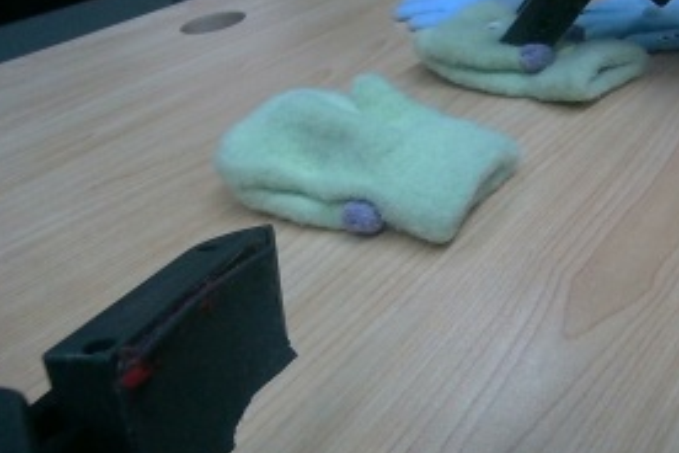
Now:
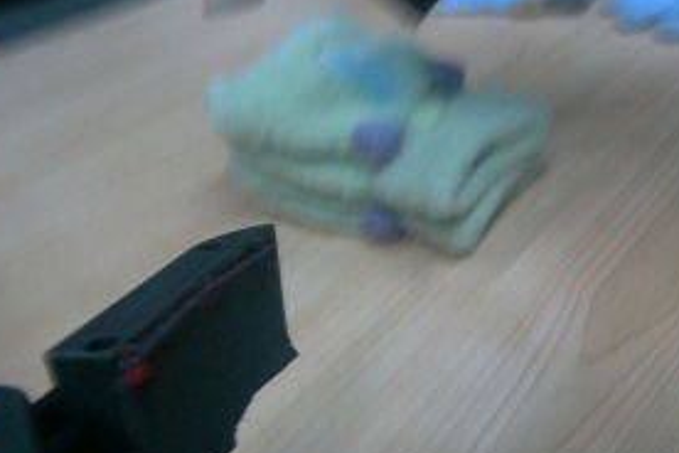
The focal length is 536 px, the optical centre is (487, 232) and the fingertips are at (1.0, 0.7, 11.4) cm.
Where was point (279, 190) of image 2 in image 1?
[265, 188]
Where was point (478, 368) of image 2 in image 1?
[466, 346]
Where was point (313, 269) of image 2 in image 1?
[302, 262]
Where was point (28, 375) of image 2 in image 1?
[26, 377]
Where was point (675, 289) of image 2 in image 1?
[648, 272]
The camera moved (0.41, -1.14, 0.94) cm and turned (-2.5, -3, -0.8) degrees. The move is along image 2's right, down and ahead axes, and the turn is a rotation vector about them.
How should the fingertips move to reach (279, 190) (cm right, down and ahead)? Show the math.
In image 1: (265, 188)
Lens distortion: small
Without the rotation = (265, 188) rotated by (2.5, 3, 0.8) degrees = (297, 163)
Shift in y = 163 - 190 = -27 px
Pixels from centre = 163 - 232 = -69 px
Depth = (focal length × move down - pixels from centre × move ahead) / shift = (536 × (-1.14) - (-69) × 0.94) / (-27) = (-611.04 - (-64.86)) / (-27) = -546.18 / (-27) = 20.2 cm
Right of the camera = (x - centre x) × depth / focal length = (279 - 487) × 20.2 / 536 = -7.8 cm
Down from the camera = (y - centre y) × depth / focal length = (190 - 232) × 20.2 / 536 = -1.6 cm
Offset = (right, down, depth) - fingertips = (-7.8, -1.6, 20.2) - (1.0, 0.7, 11.4) = (-8.8, -2.3, 8.8) cm
Would the fingertips close on that exact spot? no
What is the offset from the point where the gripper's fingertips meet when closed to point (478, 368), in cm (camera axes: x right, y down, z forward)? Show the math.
In image 1: (466, 346)
Lens distortion: small
Without the rotation = (466, 346) rotated by (2.5, 3, 0.8) degrees = (493, 322)
Shift in y = 322 - 368 = -46 px
Pixels from centre = 322 - 232 = 90 px
Depth = (focal length × move down - pixels from centre × move ahead) / shift = (536 × (-1.14) - 90 × 0.94) / (-46) = (-611.04 - 84.6) / (-46) = -695.64 / (-46) = 15.1 cm
Right of the camera = (x - centre x) × depth / focal length = (478 - 487) × 15.1 / 536 = -0.3 cm
Down from the camera = (y - centre y) × depth / focal length = (368 - 232) × 15.1 / 536 = 3.8 cm
Offset = (right, down, depth) - fingertips = (-0.3, 3.8, 15.1) - (1.0, 0.7, 11.4) = (-1.3, 3.1, 3.7) cm
Would the fingertips close on that exact spot? no
